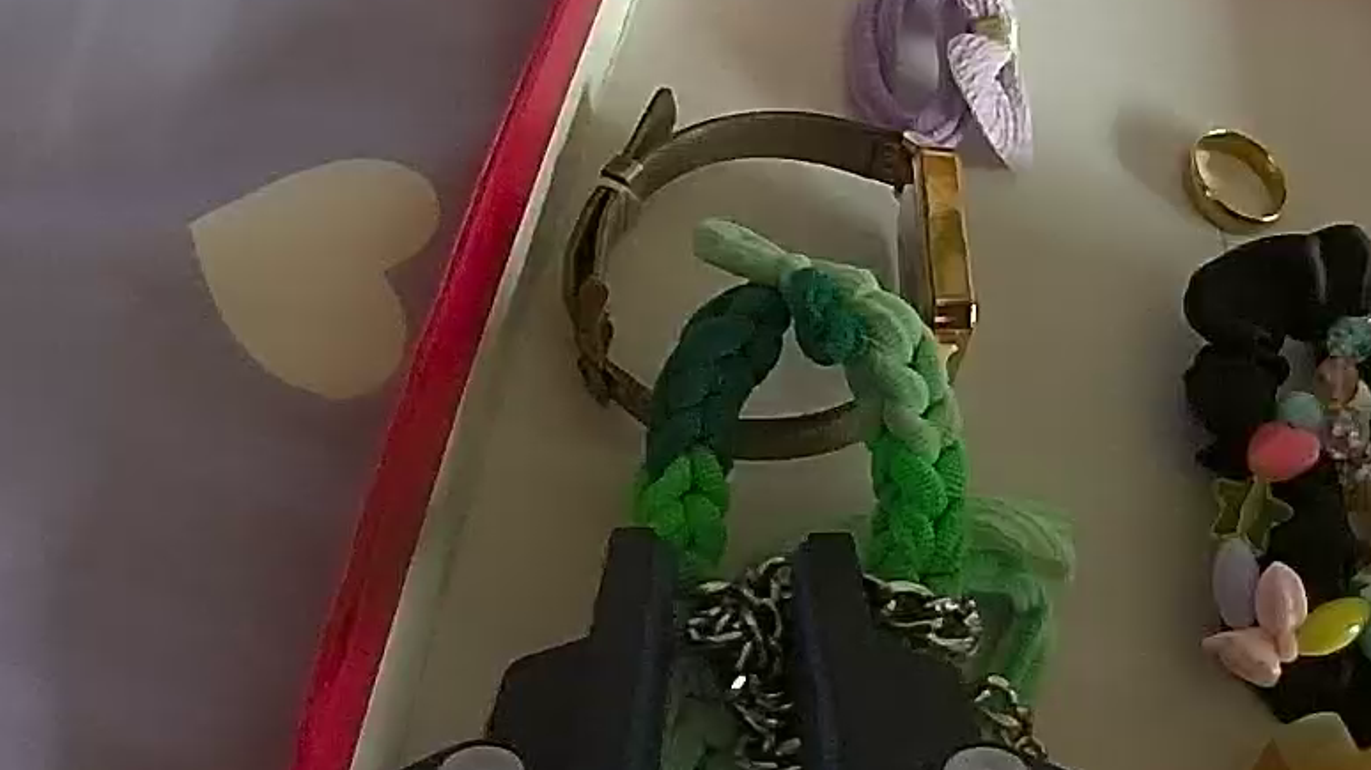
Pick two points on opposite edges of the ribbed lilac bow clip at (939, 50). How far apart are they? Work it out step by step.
Physical span ≈ 3.2 cm
Opposite edges: (847, 65), (1015, 39)
Span in pixels = sqrt((1015 - 847)^2 + (65 - 39)^2) = 170 px
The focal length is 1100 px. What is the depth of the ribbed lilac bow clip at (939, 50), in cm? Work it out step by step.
Depth = focal length * physical span / span in pixels = 1100 * 3.2 / 170 = 20.7 cm
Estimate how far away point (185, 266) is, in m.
0.149
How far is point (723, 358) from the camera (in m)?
0.138
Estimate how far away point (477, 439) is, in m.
0.147
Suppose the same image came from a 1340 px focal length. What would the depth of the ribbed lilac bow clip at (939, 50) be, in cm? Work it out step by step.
Depth = focal length * physical span / span in pixels = 1340 * 3.2 / 170 = 25.2 cm
